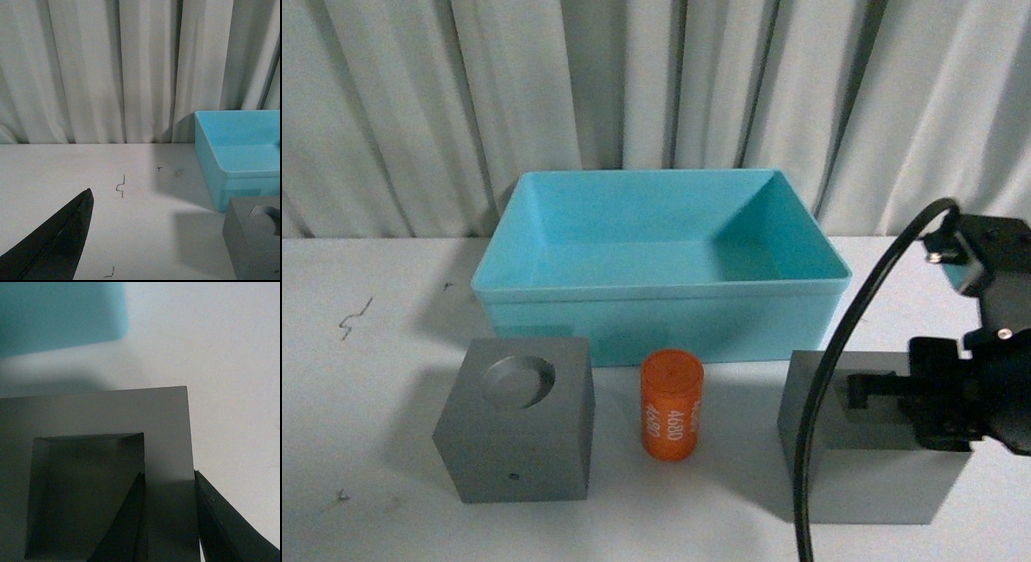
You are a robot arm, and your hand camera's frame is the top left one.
Q1. gripper pushed 10 in where it points... still short of the round-recess cube @ 255,241? True or false?
A1. False

Q2. Should the hand be moved left or right to match up with the round-recess cube @ 255,241?
A2. Right

